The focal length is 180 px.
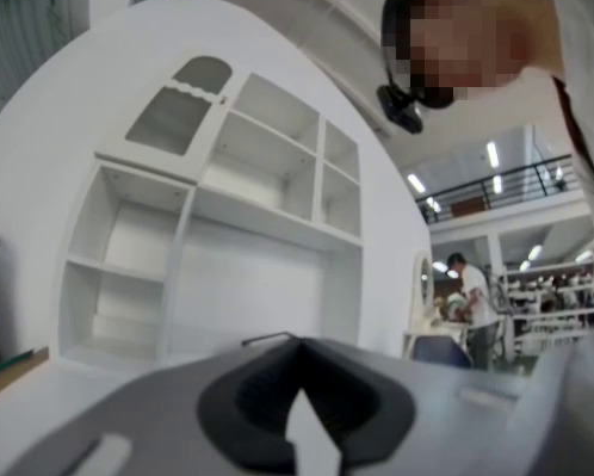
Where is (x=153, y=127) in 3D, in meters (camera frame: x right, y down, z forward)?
(-0.531, -0.422, 0.509)

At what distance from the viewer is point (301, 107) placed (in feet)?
2.557

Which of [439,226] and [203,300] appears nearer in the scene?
[203,300]

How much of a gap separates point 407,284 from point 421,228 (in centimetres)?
97.4

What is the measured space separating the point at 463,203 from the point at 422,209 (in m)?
1.353

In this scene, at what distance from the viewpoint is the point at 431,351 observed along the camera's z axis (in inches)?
30.63

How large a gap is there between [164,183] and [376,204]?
1.365 m

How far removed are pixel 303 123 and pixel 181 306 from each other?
993 millimetres

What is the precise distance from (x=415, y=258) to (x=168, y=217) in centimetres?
209.4

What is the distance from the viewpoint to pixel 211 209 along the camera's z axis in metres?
0.558

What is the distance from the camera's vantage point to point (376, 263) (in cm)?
118.2

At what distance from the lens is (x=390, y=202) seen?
1546 mm

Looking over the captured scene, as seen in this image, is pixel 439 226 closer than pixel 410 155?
Yes

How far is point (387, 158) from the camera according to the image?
5.783 feet

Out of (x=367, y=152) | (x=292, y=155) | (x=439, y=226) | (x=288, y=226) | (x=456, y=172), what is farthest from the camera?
(x=456, y=172)

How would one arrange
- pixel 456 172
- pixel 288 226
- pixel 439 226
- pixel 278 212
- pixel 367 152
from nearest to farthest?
pixel 278 212 → pixel 288 226 → pixel 367 152 → pixel 439 226 → pixel 456 172

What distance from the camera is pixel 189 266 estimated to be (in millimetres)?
576

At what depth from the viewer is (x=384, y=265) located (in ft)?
4.107

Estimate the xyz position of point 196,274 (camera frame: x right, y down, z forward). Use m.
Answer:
(-0.361, 0.129, 0.584)

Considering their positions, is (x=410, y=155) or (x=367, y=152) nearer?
(x=367, y=152)

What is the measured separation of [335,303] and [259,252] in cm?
42.4

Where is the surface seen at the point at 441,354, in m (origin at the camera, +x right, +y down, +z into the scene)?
(0.844, 0.665, 0.744)

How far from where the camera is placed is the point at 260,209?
535 millimetres
